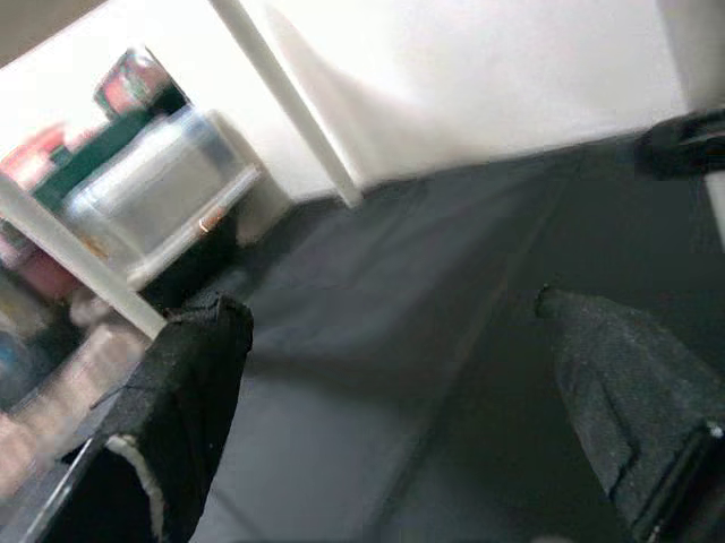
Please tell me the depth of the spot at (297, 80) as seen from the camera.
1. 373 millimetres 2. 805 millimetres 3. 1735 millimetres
2.
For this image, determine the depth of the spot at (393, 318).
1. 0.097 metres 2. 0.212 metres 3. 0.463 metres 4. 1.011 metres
3.
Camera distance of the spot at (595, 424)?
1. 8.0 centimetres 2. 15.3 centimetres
1.
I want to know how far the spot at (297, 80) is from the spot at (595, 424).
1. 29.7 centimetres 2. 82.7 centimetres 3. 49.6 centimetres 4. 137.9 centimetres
2.
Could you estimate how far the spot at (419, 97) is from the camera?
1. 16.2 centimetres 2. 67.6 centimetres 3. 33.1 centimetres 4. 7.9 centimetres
2.
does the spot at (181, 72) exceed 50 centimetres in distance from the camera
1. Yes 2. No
1.
